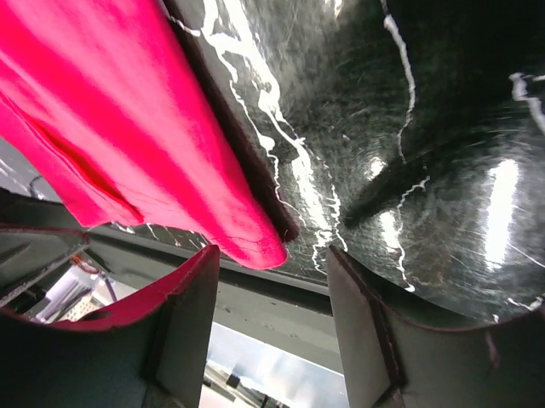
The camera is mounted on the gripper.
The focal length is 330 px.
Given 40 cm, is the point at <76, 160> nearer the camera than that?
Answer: yes
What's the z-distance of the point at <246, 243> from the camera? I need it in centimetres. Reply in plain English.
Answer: The depth of the point at <246, 243> is 16.7 cm.
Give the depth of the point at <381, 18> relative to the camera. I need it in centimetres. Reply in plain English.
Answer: From the lens, the point at <381, 18> is about 7.8 cm away.
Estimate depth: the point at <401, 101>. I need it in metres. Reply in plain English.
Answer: The point at <401, 101> appears at a camera distance of 0.091 m.
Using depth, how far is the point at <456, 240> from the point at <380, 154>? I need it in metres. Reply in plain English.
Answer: A straight line from the point at <456, 240> to the point at <380, 154> would be 0.045 m long.
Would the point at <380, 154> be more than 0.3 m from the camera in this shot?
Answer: no
